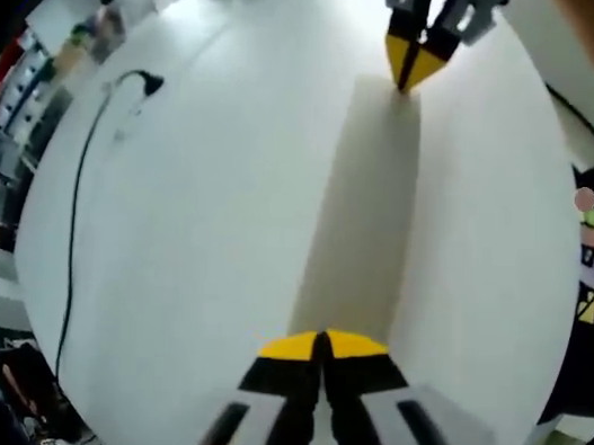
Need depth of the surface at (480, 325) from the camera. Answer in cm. 12.1 cm
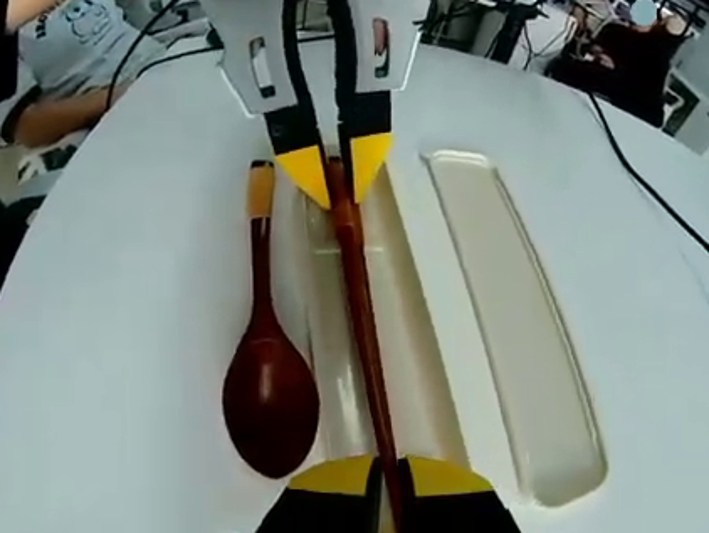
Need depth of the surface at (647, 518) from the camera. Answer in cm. 11.0 cm
